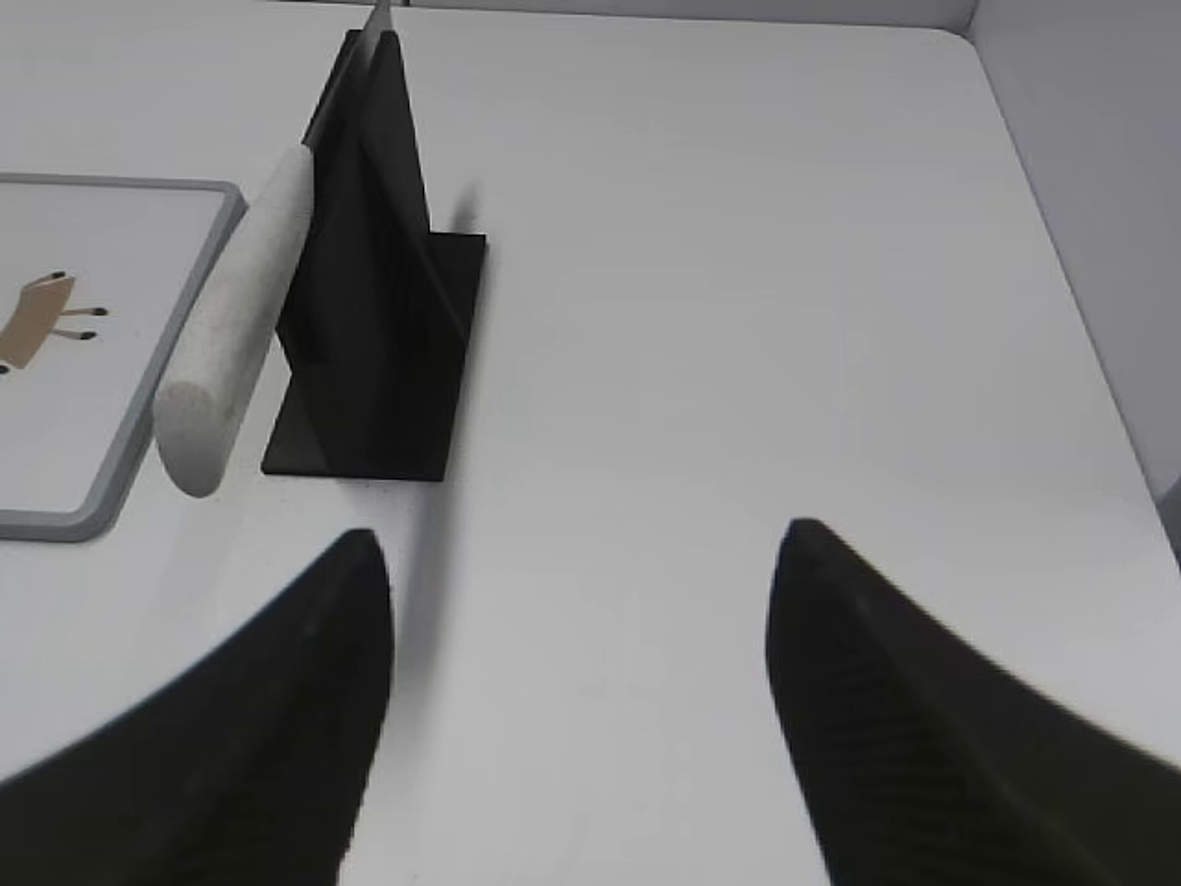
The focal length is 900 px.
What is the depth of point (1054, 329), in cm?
44.3
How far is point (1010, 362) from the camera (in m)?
0.429
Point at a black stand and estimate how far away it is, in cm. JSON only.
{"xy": [375, 323], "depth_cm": 36.9}
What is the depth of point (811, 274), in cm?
46.4
